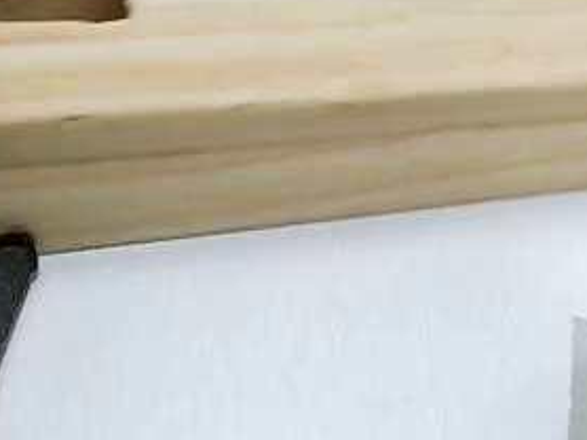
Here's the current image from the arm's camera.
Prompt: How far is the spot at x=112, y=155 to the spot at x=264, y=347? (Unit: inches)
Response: 1.4 in

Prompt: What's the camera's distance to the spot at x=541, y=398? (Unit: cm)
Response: 9.5 cm

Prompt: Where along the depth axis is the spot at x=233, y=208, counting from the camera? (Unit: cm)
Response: 10.5 cm

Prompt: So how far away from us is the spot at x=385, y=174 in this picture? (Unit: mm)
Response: 106 mm

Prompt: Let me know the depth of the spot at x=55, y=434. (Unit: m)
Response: 0.089 m

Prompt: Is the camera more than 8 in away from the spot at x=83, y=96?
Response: no

